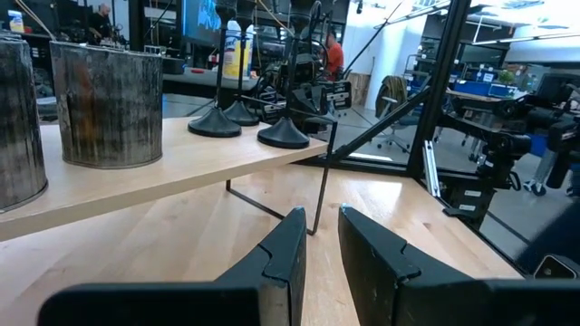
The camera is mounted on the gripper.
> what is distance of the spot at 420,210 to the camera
59.1 cm
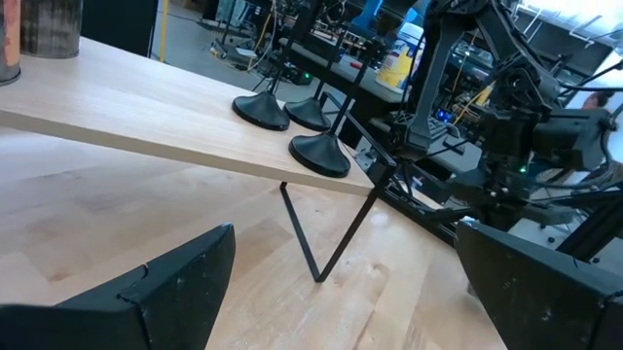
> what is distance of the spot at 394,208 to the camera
67.2 cm
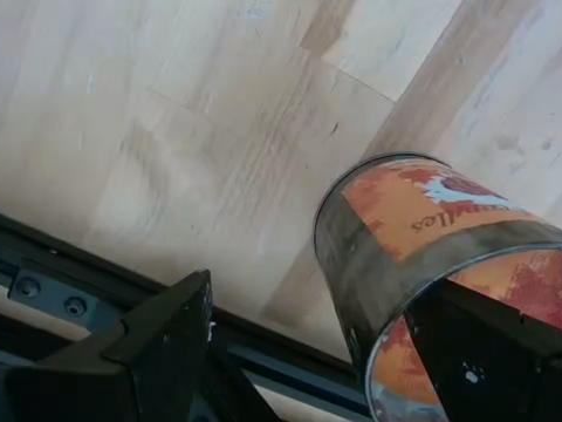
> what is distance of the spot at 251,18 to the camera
14.5 cm
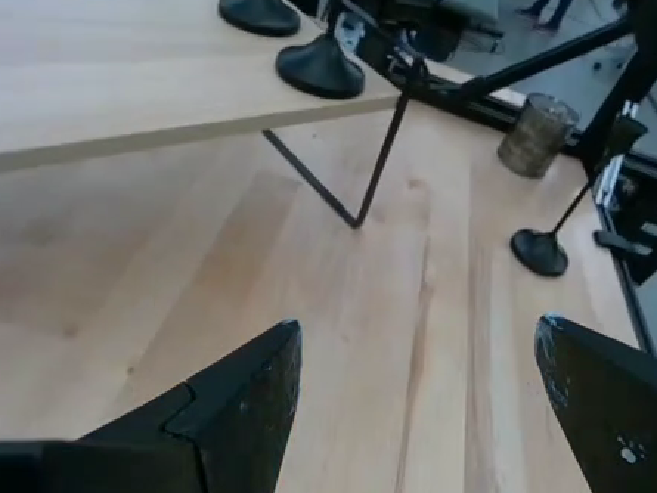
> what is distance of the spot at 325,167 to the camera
53.7 cm
